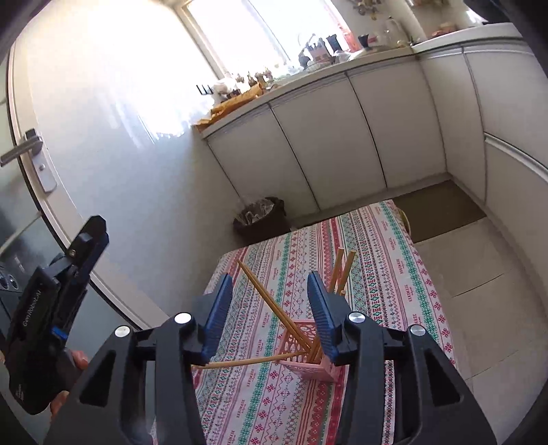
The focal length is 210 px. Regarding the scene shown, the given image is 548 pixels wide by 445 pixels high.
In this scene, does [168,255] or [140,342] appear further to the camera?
[168,255]

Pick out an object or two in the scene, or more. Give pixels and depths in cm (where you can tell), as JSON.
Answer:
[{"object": "chopsticks", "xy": [274, 306], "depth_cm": 29.0}, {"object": "pink basket", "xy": [301, 359]}]

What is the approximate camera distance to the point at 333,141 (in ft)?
3.00

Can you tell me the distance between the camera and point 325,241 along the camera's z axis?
56.0 cm

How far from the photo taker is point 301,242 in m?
0.60

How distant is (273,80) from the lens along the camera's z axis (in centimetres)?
126.1

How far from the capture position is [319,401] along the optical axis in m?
0.24

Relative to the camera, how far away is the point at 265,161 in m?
1.04

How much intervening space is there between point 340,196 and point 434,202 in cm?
51.9

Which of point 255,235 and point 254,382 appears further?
point 255,235

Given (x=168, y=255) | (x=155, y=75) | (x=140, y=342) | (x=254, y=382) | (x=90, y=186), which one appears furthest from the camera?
(x=155, y=75)

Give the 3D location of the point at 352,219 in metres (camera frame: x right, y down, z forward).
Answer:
(0.236, -0.021, 0.571)

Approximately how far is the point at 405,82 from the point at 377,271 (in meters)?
0.89

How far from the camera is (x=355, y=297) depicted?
37.8 centimetres

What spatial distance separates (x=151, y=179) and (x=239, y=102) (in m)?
0.55

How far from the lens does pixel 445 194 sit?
2.667 feet

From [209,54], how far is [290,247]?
5.483 feet

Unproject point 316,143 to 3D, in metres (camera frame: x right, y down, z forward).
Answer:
(0.222, -0.397, 0.937)
